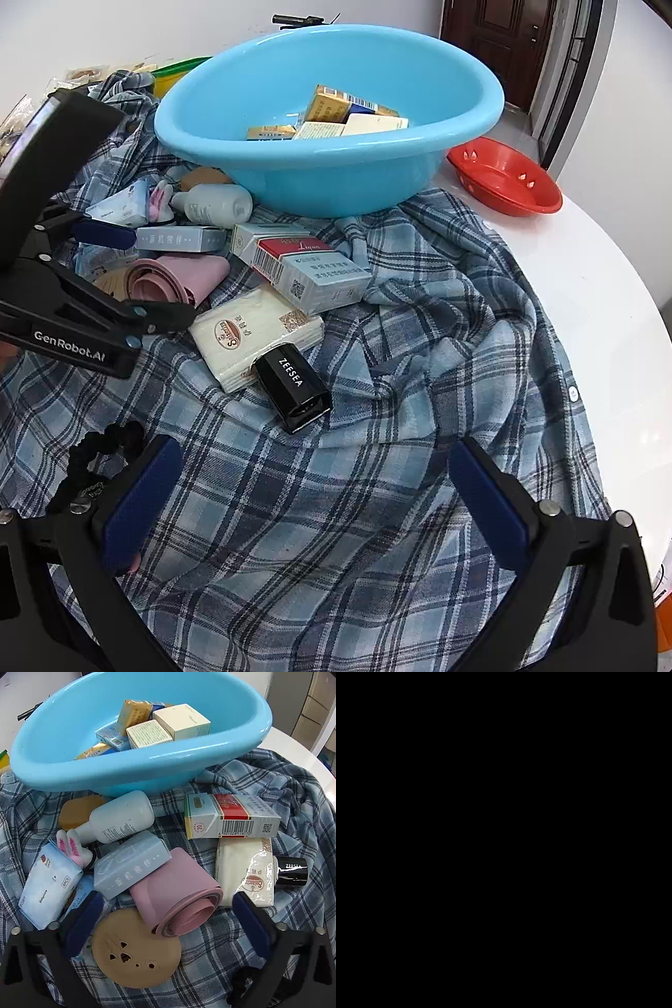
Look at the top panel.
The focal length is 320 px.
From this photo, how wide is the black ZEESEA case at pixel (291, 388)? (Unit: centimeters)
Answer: About 2.9 centimeters.
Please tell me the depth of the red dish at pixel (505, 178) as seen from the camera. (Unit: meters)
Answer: Maybe 0.317 meters.
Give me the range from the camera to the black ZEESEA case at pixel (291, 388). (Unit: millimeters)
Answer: Close to 166 millimeters.
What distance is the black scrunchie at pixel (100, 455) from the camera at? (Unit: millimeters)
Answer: 176 millimeters from the camera.
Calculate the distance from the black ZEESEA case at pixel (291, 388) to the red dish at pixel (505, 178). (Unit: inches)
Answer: The distance is about 15.3 inches.
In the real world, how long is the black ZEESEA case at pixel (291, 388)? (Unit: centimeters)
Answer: My estimate is 4.9 centimeters.
